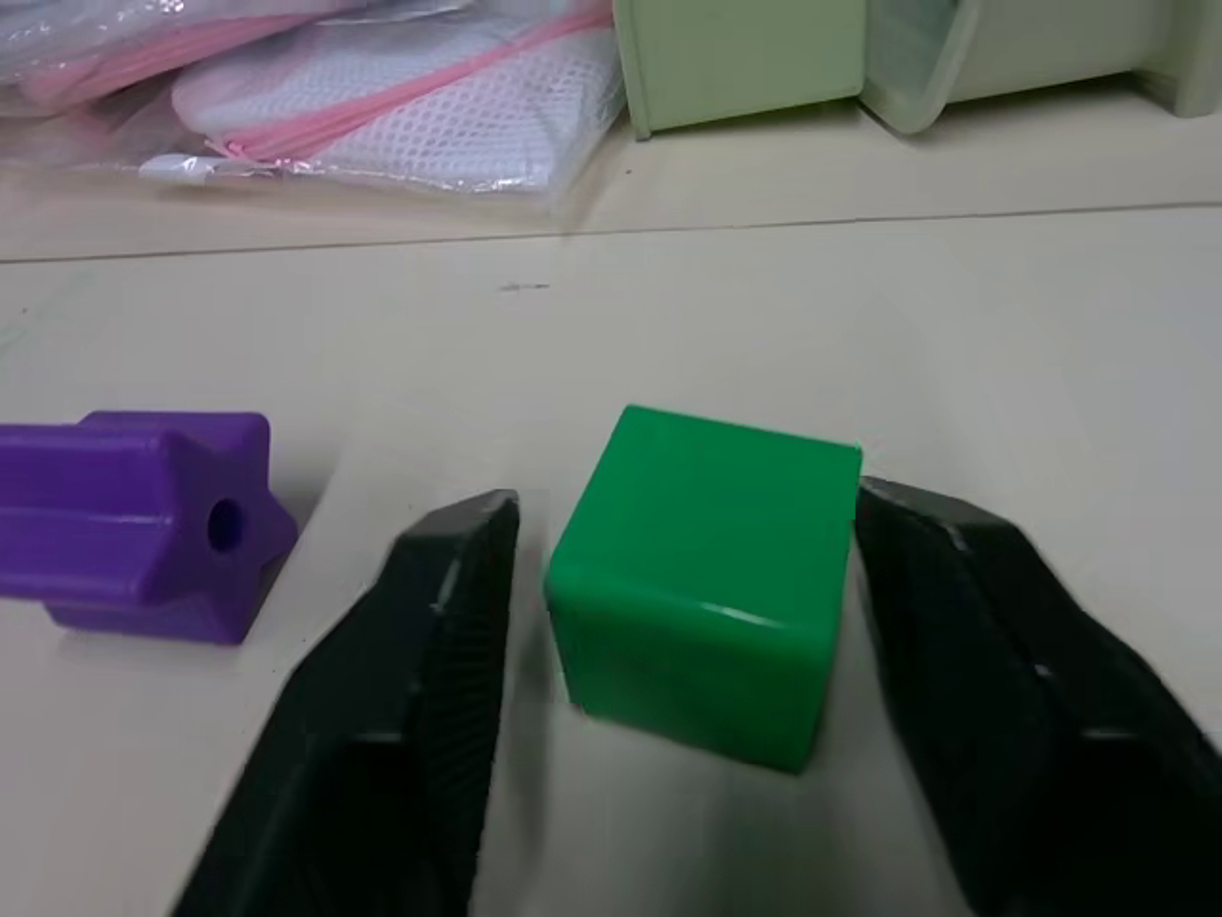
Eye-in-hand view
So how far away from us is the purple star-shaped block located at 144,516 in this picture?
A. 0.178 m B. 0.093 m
B
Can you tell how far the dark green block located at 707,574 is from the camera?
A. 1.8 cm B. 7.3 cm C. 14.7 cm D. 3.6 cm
B
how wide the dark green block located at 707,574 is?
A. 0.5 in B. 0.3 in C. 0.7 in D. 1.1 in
D
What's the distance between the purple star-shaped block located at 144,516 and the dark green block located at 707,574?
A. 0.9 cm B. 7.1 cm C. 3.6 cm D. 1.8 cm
B
